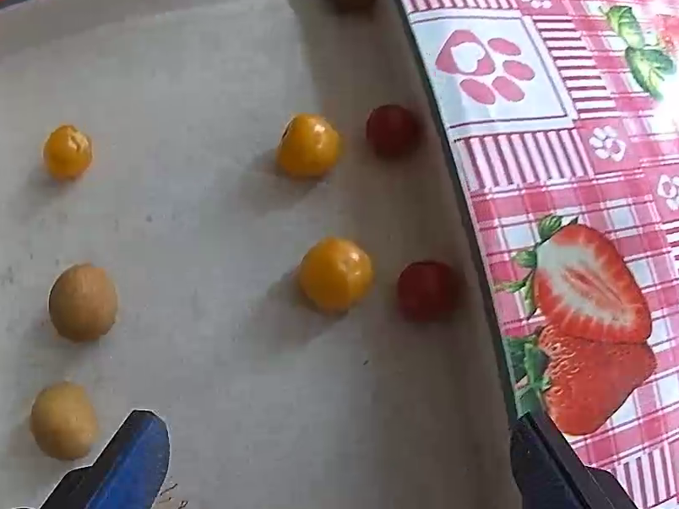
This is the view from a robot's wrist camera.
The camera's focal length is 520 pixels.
Operator: Can you tell me whether the white tray at [360, 433] or the small yellow tomato at [308, 148] is smaller in real life?
Robot: the small yellow tomato
Operator: Which direction on screen, down or up, brings the white tray at [360, 433] to the small yellow tomato at [308, 148]?
Robot: up
